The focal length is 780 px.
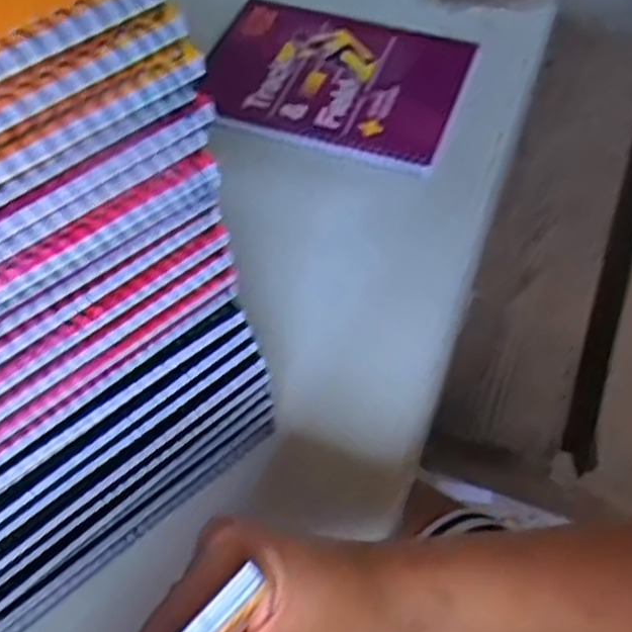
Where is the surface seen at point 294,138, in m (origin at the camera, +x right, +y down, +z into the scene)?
(-0.015, -0.126, 0.551)

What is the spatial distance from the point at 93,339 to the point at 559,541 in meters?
0.203

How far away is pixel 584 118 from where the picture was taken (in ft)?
4.694

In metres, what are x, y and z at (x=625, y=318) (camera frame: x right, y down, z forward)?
(0.520, 0.003, 1.326)

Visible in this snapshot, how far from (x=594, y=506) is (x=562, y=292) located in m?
0.364

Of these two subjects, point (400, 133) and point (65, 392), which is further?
point (400, 133)

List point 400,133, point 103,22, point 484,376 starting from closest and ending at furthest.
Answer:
point 103,22, point 400,133, point 484,376

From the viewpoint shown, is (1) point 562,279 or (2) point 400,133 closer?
(2) point 400,133

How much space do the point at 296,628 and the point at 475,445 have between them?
93.2cm

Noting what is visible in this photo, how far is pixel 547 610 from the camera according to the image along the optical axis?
0.309 metres

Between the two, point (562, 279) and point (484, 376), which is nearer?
point (484, 376)

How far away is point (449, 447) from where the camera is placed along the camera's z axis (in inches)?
46.74

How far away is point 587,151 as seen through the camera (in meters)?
1.420

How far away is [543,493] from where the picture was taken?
1186 millimetres

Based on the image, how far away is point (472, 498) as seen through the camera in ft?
4.064

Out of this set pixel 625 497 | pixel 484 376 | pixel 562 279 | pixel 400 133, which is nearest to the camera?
pixel 400 133

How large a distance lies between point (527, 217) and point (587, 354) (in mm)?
256

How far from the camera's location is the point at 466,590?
0.302 meters

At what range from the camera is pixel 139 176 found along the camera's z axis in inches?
10.04

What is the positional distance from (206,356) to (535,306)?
3.395ft

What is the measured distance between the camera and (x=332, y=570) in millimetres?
280

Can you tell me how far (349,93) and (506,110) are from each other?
11.9 cm

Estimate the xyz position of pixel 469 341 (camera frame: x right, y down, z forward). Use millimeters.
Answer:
(242, 40, 1238)
